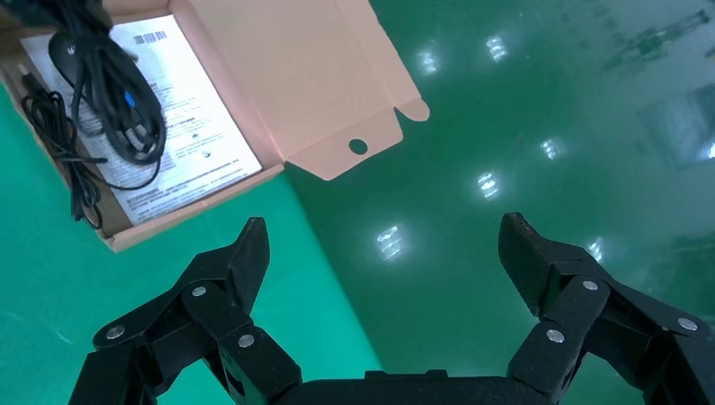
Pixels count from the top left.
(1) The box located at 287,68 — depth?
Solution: 0.442 m
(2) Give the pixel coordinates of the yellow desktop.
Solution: not found
